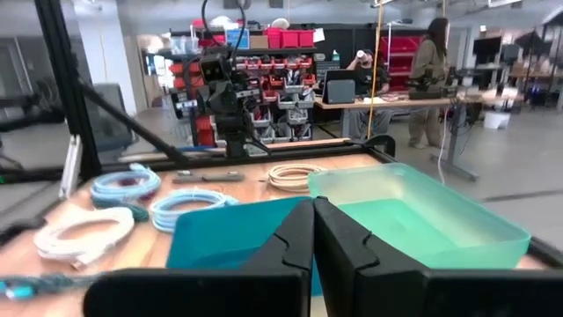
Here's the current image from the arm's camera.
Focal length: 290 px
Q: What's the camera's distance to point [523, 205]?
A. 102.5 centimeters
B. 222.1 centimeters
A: B
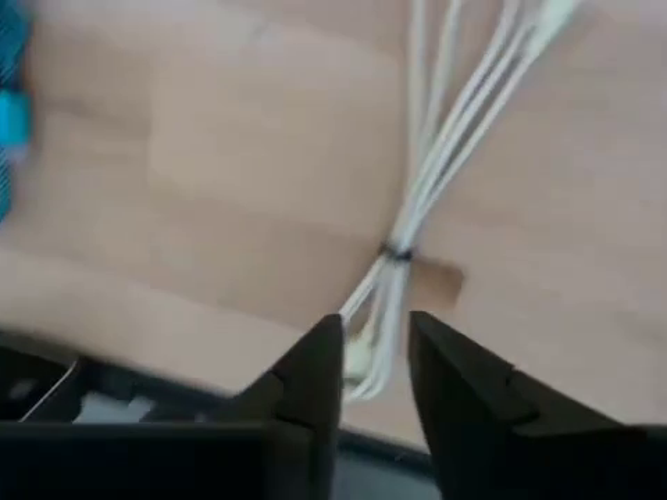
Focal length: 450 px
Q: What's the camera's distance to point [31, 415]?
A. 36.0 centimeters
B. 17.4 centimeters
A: B
